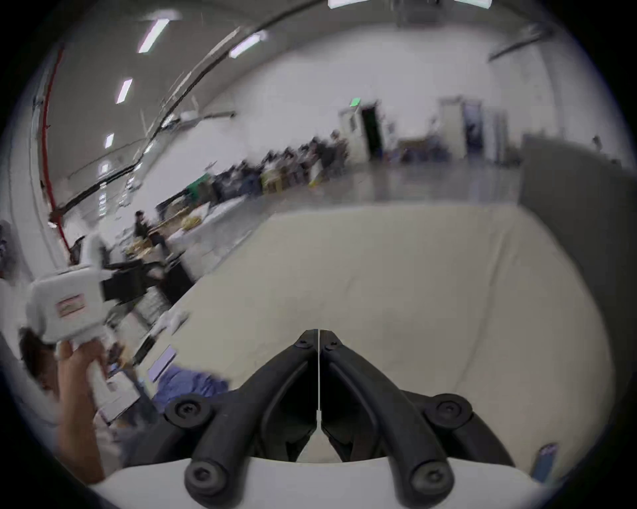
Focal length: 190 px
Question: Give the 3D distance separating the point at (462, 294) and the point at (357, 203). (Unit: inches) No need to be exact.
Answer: 98 inches.

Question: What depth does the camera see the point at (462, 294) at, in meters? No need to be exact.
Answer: 0.47 meters.

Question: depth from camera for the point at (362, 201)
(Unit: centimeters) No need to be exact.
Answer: 282 centimeters.

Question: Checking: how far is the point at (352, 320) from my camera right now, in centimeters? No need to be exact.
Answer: 53 centimeters.

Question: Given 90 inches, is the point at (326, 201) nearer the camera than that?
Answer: No.

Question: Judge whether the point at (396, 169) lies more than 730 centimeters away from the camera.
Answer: No.

